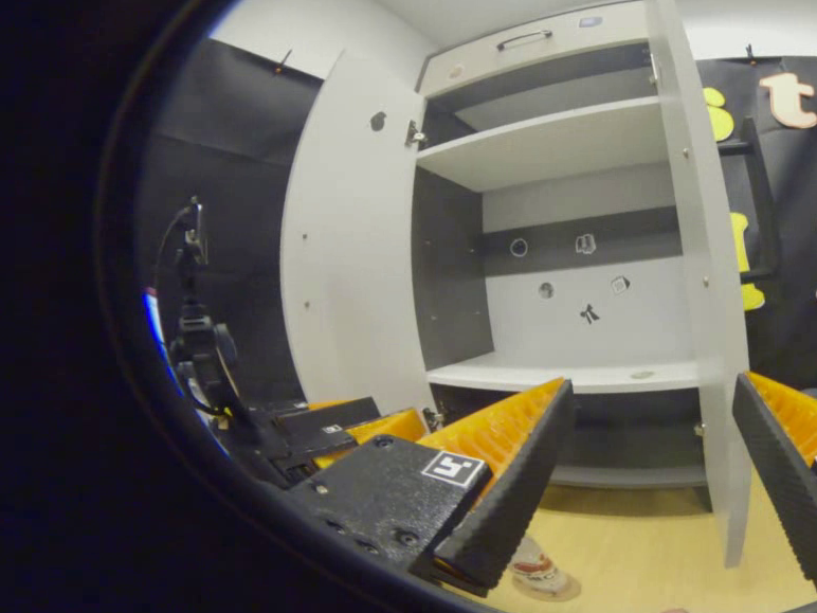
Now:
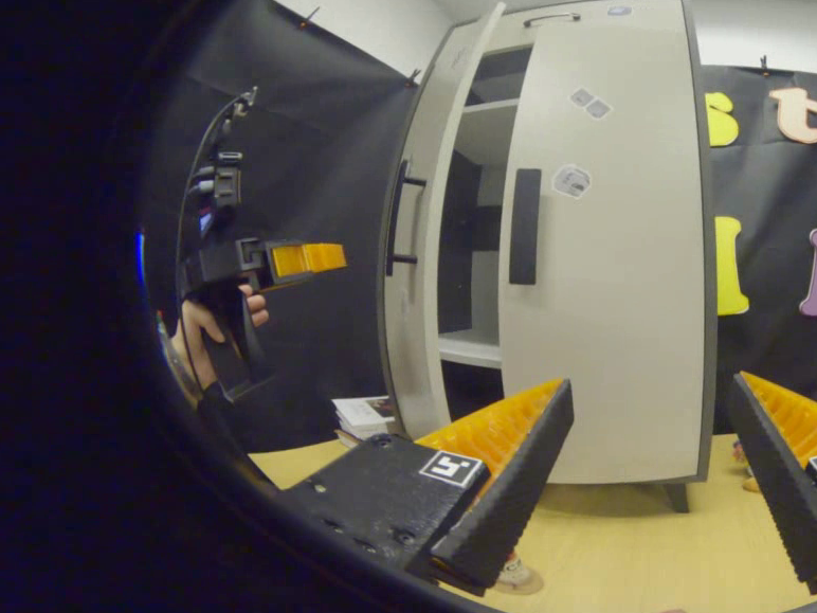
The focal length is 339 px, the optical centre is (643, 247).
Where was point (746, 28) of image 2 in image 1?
[726, 17]
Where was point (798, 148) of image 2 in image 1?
[796, 134]
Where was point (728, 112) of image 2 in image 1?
[721, 106]
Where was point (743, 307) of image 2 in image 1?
[759, 301]
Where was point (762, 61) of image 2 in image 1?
[748, 50]
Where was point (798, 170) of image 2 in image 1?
[799, 157]
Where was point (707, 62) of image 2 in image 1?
[696, 58]
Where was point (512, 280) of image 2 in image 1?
moved
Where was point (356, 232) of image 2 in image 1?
hidden
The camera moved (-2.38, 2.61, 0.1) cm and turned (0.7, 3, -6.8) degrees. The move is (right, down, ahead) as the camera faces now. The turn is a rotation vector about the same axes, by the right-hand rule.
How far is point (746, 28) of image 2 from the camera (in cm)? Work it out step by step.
In image 1: (726, 17)
Lens distortion: too large to triangulate
Depth ~ 119.1 cm
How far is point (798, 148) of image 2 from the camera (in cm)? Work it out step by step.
In image 1: (796, 134)
Lens distortion: too large to triangulate
Depth ~ 95.7 cm
